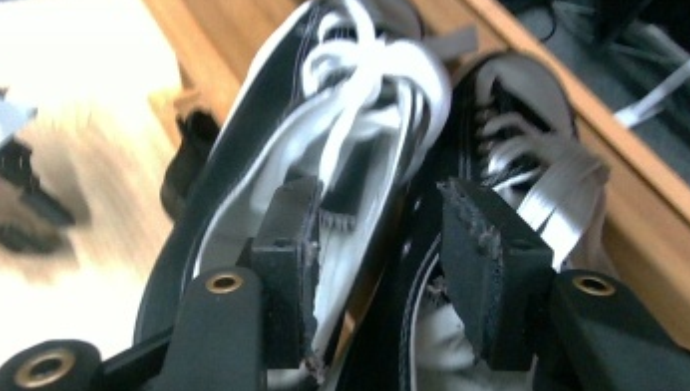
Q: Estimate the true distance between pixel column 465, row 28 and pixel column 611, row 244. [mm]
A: 149 millimeters.
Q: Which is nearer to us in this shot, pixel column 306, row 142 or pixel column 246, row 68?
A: Pixel column 306, row 142.
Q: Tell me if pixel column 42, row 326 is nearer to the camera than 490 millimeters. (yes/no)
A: Yes.
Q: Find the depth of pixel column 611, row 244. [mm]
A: 244 millimeters.
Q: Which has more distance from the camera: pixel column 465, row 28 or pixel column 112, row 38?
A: Pixel column 112, row 38.
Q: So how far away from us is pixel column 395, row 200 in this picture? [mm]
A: 169 millimeters.
